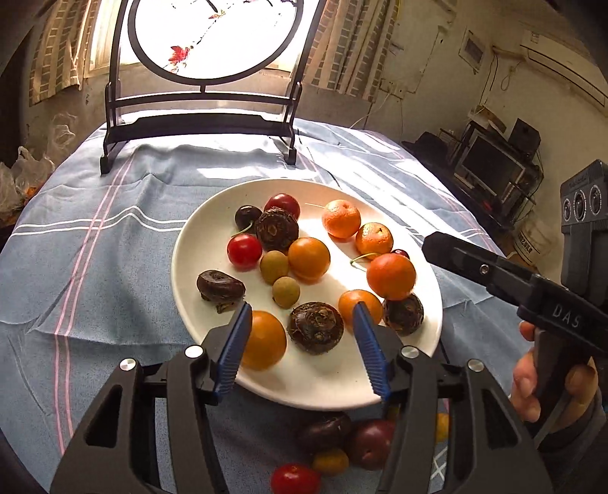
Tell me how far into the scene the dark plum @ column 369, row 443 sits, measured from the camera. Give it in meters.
It's 0.102 meters away.
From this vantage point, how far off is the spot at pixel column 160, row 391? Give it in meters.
0.061 meters.
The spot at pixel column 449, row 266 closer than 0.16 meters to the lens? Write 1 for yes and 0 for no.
1
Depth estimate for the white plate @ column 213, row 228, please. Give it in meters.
Close to 0.214 meters.
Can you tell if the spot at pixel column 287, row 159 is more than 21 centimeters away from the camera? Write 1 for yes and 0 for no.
1
